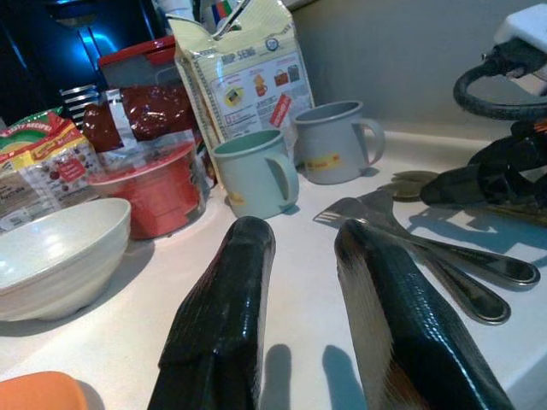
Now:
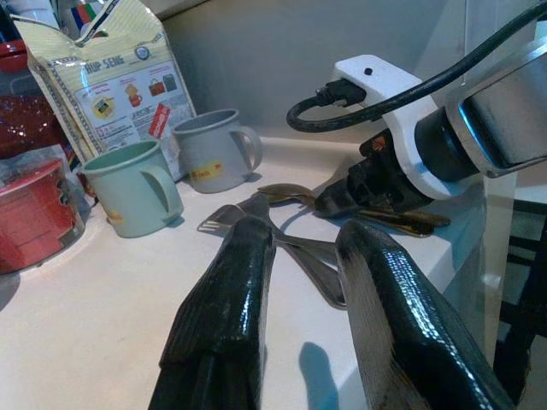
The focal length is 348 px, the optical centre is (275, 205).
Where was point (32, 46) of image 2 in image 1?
[180, 41]
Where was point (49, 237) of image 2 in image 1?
[179, 212]
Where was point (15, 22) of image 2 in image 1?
[169, 20]
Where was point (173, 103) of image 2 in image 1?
[295, 94]
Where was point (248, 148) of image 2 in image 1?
[367, 141]
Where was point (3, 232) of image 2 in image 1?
[145, 204]
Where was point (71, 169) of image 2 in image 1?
[197, 152]
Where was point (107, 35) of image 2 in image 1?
[240, 28]
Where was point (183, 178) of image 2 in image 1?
[297, 168]
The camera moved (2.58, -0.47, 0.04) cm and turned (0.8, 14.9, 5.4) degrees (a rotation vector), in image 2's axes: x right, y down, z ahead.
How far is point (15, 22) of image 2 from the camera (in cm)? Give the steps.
Match in image 1: (169, 20)
Lens distortion: small
With the camera's turn undone = (169, 20) rotated by (-0.8, -14.9, -5.4) degrees = (40, 19)
Disparity in x = 40 - 15 = 25 px
Pixels from centre = 40 - 275 = -235 px
Depth = (focal length * move right - pixels from centre * move ahead) / disparity = (348 * 2.58 - (-235) * 0.04) / 25 = (897.84 - (-9.4)) / 25 = 907.24 / 25 = 36.3 cm
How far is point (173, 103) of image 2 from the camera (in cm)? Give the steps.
Match in image 1: (295, 94)
Lens distortion: small
With the camera's turn undone = (295, 94) rotated by (-0.8, -14.9, -5.4) degrees = (193, 100)
Disparity in x = 193 - 173 = 20 px
Pixels from centre = 193 - 275 = -82 px
Depth = (focal length * move right - pixels from centre * move ahead) / disparity = (348 * 2.58 - (-82) * 0.04) / 20 = (897.84 - (-3.28)) / 20 = 901.12 / 20 = 45.1 cm
